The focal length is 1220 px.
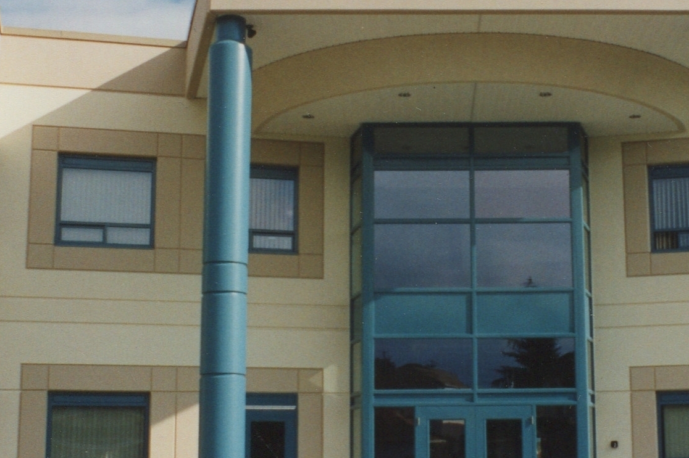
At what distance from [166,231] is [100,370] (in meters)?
2.36

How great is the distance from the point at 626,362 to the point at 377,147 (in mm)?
5268

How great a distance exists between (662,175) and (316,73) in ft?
19.9

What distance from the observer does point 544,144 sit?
19.4m

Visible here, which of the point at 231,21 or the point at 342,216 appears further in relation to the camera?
the point at 342,216

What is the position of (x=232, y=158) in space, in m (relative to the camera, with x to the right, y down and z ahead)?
(-1.44, -0.91, 15.98)

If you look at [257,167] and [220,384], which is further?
[257,167]

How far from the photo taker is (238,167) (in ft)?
52.5

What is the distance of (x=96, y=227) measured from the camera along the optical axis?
19325 millimetres

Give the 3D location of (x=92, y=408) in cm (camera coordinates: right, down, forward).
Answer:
(-383, 275, 1893)

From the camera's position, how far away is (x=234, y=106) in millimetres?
16078

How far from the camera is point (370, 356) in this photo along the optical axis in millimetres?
18733

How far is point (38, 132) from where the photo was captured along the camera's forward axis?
19170 mm

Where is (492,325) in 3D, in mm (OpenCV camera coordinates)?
(2292, 1492, 18821)

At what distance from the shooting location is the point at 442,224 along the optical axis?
62.9 ft

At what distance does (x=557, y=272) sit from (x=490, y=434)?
272 centimetres

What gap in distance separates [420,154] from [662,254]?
4244 mm

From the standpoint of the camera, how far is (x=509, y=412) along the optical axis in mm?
18550

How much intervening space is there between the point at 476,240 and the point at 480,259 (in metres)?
0.31

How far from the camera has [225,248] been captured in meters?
15.8

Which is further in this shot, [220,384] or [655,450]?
[655,450]
